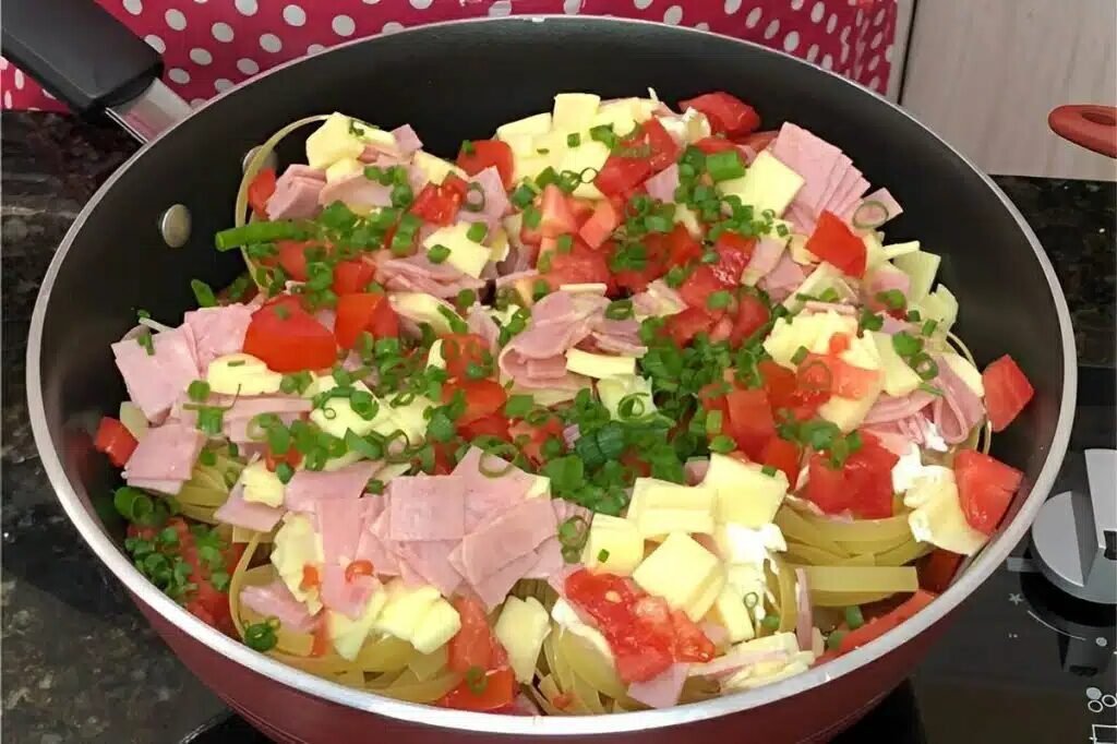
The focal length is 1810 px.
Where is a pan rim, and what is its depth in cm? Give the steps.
Location: (550, 727)
Endpoints: (64, 500), (1058, 468)
Apparent span = sqrt((1058 - 64)**2 + (500 - 468)**2) = 995 px
Physical span ~ 24.4 cm
Distance = focal length * physical span / apparent span = 1810 * 24.4 / 995 = 44.4 cm
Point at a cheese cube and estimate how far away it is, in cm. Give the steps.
Location: (765, 184)
Endpoints: (718, 188), (802, 182)
Apparent span = sqrt((802 - 718)**2 + (188 - 182)**2) = 84 px
Physical span ~ 2.7 cm
Distance = focal length * physical span / apparent span = 1810 * 2.7 / 84 = 58.2 cm
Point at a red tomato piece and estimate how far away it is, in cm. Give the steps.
Location: (289, 337)
Endpoints: (249, 322), (335, 356)
Apparent span = sqrt((335 - 249)**2 + (356 - 322)**2) = 92 px
Physical span ~ 2.8 cm
Distance = focal length * physical span / apparent span = 1810 * 2.8 / 92 = 55.1 cm
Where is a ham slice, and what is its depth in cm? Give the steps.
Location: (157, 370)
Endpoints: (135, 404), (187, 325)
Apparent span = sqrt((187 - 135)**2 + (404 - 325)**2) = 95 px
Physical span ~ 2.8 cm
Distance = focal length * physical span / apparent span = 1810 * 2.8 / 95 = 53.3 cm
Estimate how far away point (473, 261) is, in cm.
57.4
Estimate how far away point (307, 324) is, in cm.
55.0
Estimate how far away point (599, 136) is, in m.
0.590
